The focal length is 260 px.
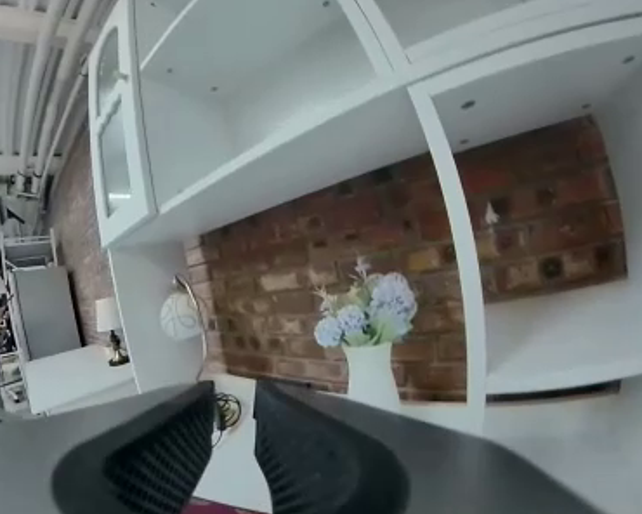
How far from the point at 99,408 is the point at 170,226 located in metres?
0.536

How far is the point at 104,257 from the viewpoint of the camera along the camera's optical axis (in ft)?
4.343

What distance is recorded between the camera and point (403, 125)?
300 millimetres

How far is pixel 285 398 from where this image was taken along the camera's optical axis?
0.095m

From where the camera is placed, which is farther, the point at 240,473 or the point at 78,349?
the point at 78,349

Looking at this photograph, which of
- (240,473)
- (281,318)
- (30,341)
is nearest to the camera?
(240,473)

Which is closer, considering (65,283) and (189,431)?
(189,431)

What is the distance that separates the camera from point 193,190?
34.3 centimetres

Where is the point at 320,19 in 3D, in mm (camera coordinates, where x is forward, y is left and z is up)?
(432, -31, 468)

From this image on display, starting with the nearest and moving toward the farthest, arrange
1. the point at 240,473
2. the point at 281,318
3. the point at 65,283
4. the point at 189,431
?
the point at 189,431 → the point at 240,473 → the point at 281,318 → the point at 65,283

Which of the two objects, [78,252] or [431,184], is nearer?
[431,184]

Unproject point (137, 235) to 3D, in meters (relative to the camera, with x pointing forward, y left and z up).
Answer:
(0.491, 0.404, 0.050)

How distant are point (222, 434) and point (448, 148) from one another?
714 millimetres

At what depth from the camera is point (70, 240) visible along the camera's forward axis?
175.7cm

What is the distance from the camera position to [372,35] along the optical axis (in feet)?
0.690

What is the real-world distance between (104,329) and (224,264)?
992 millimetres

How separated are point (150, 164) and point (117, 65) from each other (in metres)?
0.338

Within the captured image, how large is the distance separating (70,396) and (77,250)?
1.609m

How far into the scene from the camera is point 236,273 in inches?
29.25

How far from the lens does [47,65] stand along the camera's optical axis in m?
0.769

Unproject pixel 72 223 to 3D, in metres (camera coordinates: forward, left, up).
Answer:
(1.672, 2.214, 0.319)

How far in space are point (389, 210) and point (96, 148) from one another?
0.733 m

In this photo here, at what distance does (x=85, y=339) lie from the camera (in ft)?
5.972
